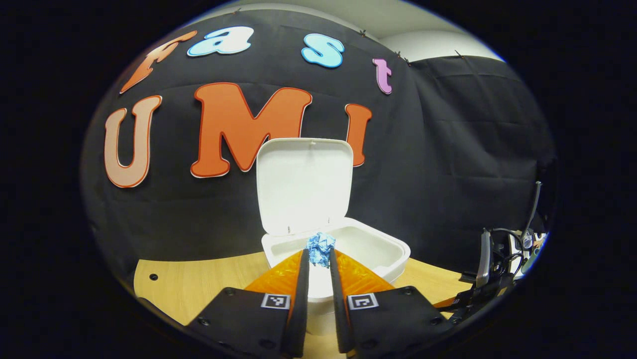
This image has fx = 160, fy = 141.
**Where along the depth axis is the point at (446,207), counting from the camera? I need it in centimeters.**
79.1 cm.

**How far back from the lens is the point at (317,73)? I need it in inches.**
Somewhere near 18.4 in.

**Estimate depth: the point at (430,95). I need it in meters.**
Around 0.761 m.

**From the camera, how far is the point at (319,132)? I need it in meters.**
Roughly 0.553 m from the viewpoint.

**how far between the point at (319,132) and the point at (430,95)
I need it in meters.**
Somewhere around 0.969 m.

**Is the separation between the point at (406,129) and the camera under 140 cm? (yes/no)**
yes

